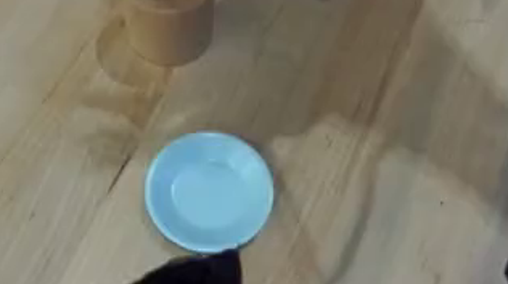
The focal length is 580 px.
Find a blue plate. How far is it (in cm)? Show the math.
Pixel: (209, 177)
Opposite edges: (145, 192), (272, 192)
Apparent size = 272 - 145 = 127 px
Actual size ≈ 7.8 cm
Depth = focal length · actual size / apparent size = 580 · 7.8 / 127 = 35.6 cm
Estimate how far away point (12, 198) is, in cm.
35.7
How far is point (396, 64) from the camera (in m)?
0.42
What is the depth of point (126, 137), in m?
0.38
